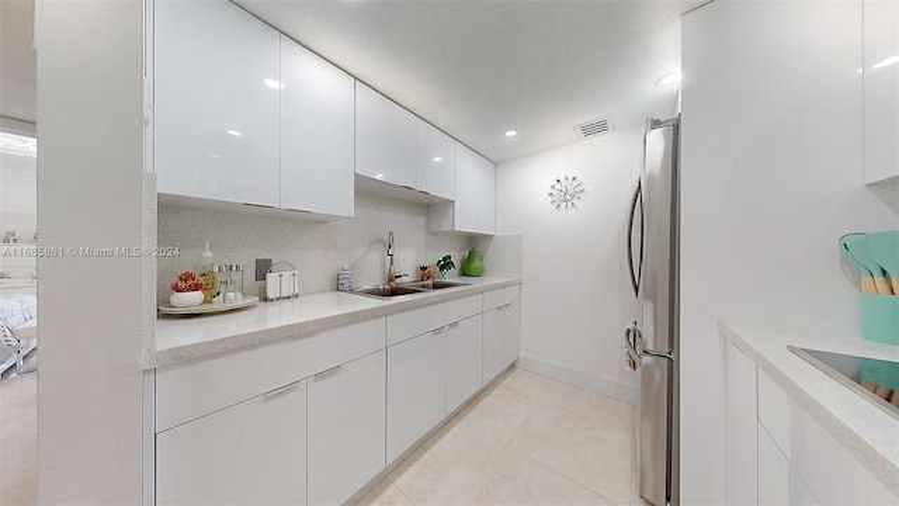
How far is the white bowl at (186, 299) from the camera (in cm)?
102.7
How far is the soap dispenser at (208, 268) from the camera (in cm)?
118.8
